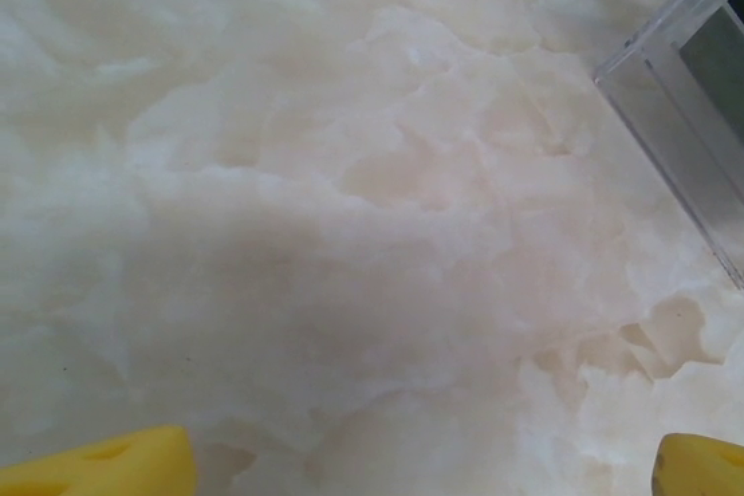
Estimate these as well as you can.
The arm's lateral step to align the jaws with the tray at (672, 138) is 10.1 cm to the right.
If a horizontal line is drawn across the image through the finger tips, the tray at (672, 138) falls above it.
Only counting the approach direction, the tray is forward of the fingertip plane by 14.7 cm.
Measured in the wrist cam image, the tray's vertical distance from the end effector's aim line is 2.4 cm up.
